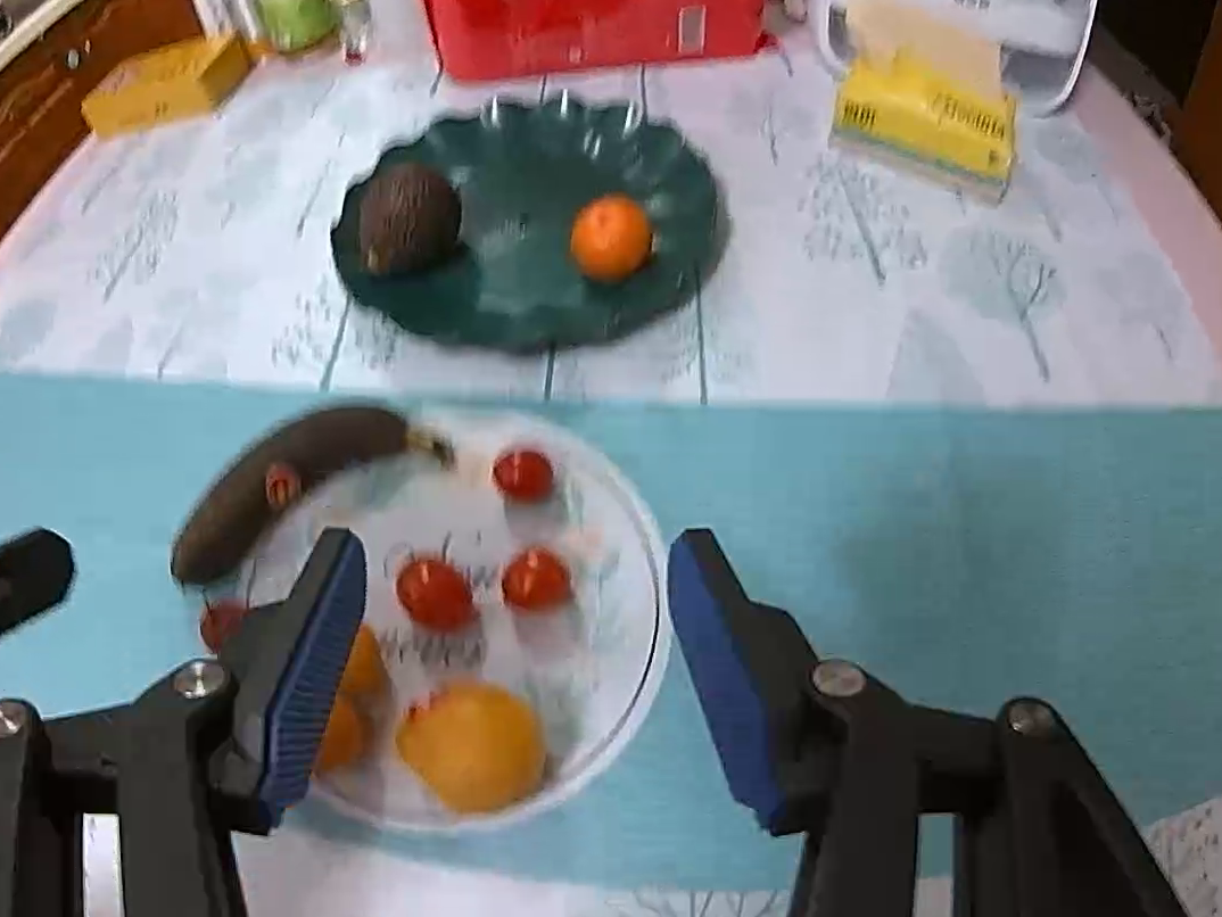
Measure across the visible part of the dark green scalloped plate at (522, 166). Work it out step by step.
Actual size ≈ 24.0 cm
Opposite edges: (331, 237), (719, 211)
Apparent size = √((719 − 331)² + (237 − 211)²) = 389 px
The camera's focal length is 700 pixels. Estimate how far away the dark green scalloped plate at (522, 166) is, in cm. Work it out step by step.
Depth = focal length × actual size / apparent size = 700 × 24.0 / 389 = 43.2 cm
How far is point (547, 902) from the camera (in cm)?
20.8
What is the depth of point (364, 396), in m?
0.376
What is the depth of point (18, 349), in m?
0.457
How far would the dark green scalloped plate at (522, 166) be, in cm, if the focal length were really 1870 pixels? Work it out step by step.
Depth = focal length × actual size / apparent size = 1870 × 24.0 / 389 = 115.4 cm
